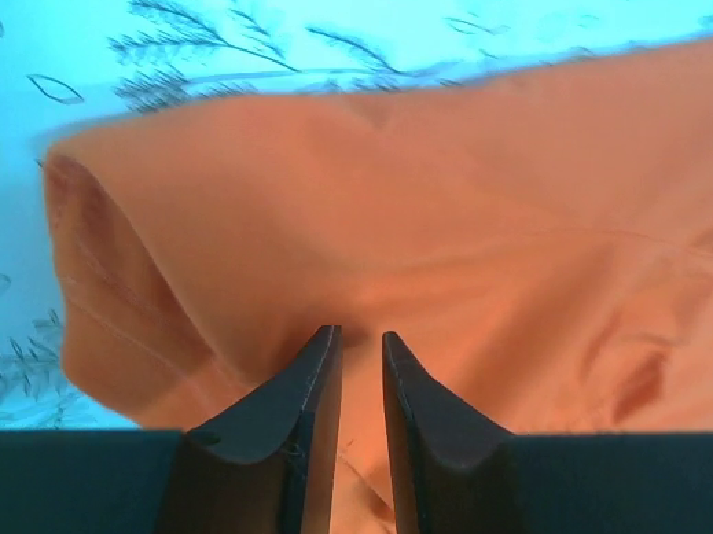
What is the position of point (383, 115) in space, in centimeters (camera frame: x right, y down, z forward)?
(0.8, -4.2, 14.9)

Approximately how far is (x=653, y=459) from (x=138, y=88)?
0.125 m

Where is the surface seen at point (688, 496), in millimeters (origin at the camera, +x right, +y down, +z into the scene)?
(19, 13, 31)

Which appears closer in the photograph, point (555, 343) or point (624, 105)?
point (624, 105)

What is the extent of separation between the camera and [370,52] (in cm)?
14.2

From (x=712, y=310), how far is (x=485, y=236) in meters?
0.149

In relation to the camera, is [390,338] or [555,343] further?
[555,343]

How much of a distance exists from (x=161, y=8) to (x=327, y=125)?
0.047m

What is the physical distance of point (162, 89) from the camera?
0.412ft

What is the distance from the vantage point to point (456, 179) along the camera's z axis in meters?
0.166

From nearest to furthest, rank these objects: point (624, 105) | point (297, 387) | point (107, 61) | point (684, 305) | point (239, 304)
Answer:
1. point (297, 387)
2. point (107, 61)
3. point (239, 304)
4. point (624, 105)
5. point (684, 305)

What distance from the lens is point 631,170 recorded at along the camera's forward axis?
0.639 ft

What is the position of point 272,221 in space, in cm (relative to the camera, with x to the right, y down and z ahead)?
(-2.2, -1.2, 14.5)

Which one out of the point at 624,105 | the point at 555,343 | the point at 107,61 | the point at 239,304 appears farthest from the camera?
the point at 555,343

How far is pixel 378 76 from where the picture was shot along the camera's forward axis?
0.145 metres

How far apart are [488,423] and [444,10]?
11.3 centimetres

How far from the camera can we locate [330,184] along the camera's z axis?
0.491 ft

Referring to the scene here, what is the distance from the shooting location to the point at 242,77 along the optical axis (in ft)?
0.431

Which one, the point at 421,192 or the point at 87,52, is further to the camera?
the point at 421,192

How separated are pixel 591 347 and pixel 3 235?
0.683 feet

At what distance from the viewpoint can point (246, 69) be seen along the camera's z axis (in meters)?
0.131

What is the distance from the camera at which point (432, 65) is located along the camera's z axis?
0.150m

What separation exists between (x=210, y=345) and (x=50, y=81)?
0.075m
